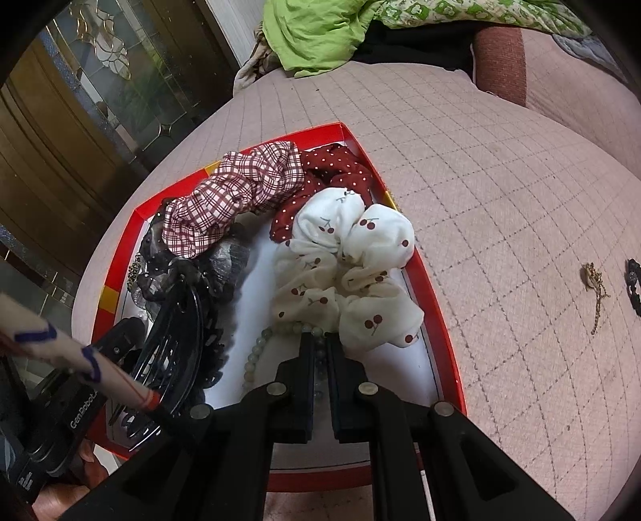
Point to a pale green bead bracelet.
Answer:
(257, 353)

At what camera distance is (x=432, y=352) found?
112 mm

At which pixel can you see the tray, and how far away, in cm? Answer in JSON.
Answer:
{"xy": [428, 304], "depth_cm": 11.1}

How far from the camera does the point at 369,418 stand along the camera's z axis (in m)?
0.067

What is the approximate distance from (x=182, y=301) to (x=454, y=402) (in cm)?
14.1

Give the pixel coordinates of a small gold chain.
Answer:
(595, 285)

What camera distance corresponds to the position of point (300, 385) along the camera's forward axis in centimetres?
8.2

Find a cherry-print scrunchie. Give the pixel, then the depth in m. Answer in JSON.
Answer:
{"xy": [353, 273], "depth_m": 0.117}

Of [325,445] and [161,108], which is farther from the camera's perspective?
[161,108]

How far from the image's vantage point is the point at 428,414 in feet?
0.215

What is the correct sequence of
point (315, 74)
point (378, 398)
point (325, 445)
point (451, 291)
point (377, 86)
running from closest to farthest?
1. point (378, 398)
2. point (325, 445)
3. point (451, 291)
4. point (377, 86)
5. point (315, 74)

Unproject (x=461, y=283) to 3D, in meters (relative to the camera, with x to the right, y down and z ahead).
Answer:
(0.090, 0.005, 0.134)

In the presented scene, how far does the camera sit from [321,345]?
0.376 ft

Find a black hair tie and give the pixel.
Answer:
(631, 282)

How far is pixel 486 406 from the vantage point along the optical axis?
9.6 centimetres

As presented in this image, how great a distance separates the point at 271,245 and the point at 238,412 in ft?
0.407

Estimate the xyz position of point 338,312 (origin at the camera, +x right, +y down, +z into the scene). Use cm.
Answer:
(1.0, 1.7, 11.2)

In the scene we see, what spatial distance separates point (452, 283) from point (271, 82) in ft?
1.780

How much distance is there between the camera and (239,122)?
34.7 cm

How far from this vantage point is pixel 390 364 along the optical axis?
11.9cm

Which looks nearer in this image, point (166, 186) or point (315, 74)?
point (166, 186)
